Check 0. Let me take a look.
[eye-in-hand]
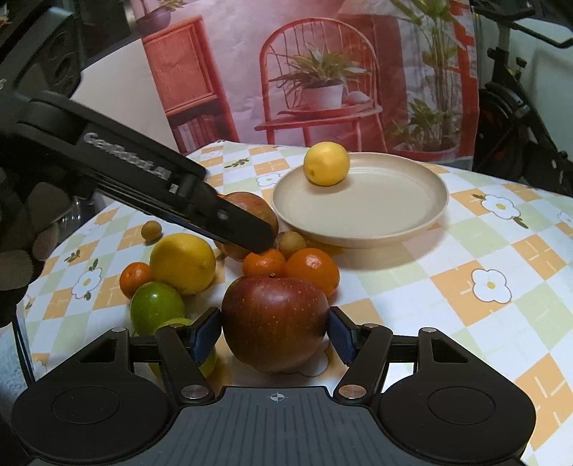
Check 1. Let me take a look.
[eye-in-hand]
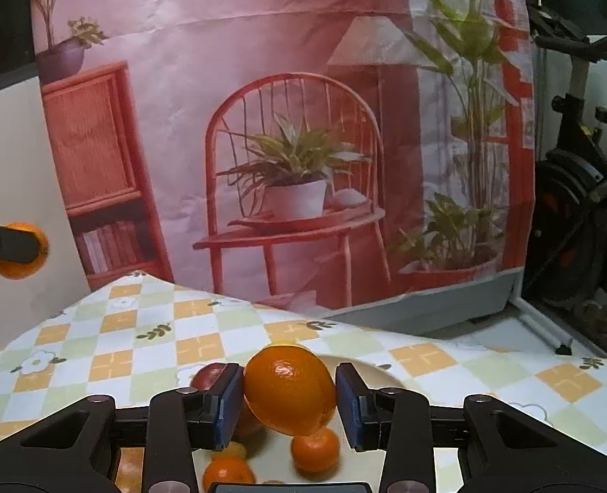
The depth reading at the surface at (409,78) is 34.8 in.
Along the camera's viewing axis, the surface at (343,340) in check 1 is 17.3 in out.
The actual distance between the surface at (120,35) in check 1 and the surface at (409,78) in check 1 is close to 25.8 in.
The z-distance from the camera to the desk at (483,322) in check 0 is 5.7 in.
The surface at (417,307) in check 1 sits 43.6 in from the camera.
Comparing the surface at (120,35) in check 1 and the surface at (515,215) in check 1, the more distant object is the surface at (515,215) in check 1.
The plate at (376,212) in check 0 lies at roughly 10.7 in from the camera.
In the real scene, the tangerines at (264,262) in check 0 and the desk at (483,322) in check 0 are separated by 7.1 in, point to point.
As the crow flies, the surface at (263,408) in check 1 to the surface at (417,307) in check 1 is 41.1 in.
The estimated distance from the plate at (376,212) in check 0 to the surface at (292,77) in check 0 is 27.8 in.
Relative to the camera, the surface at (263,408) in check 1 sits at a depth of 4.9 in.
